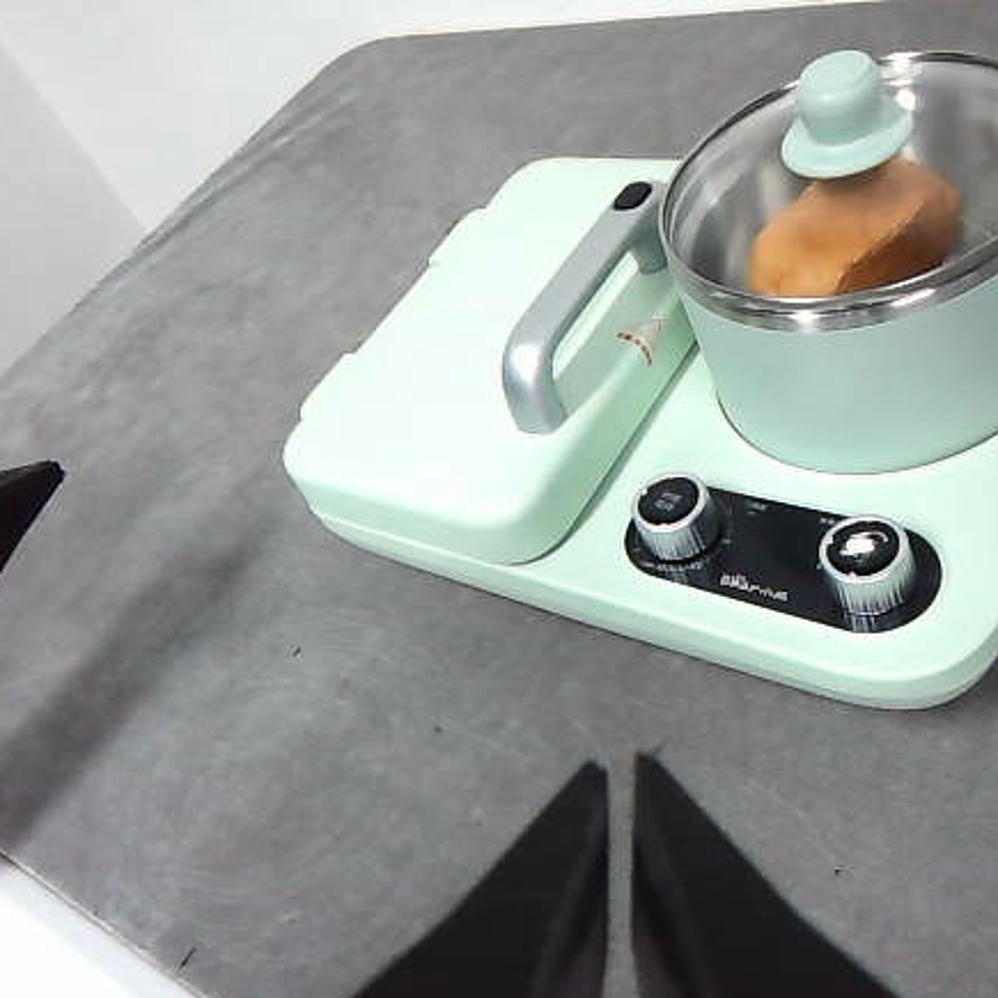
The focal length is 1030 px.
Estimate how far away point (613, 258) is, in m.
0.46
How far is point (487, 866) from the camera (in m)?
0.43
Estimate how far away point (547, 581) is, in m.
0.45
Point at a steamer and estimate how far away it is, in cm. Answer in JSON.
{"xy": [884, 345], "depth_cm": 37.1}
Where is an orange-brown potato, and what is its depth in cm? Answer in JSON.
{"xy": [854, 230], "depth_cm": 40.0}
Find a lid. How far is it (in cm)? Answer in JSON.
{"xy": [850, 138], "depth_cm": 37.9}
